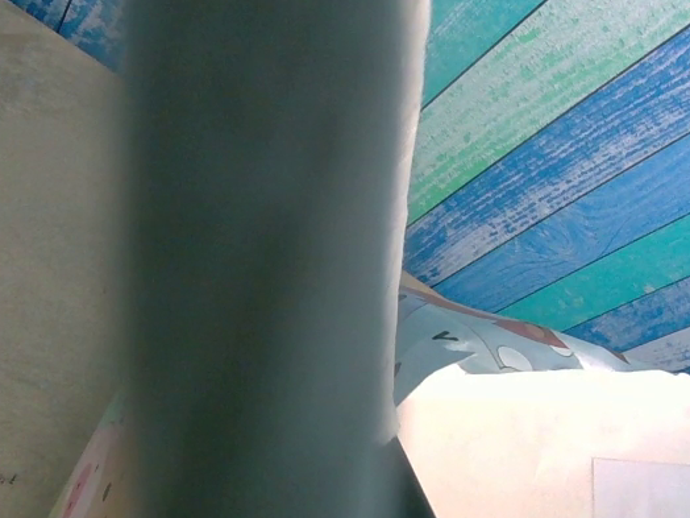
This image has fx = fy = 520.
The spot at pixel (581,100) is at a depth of 453 mm.
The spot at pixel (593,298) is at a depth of 636 mm.
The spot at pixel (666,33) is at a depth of 403 mm.
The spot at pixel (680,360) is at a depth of 706 mm.
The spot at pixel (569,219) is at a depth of 550 mm.
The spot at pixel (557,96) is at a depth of 454 mm.
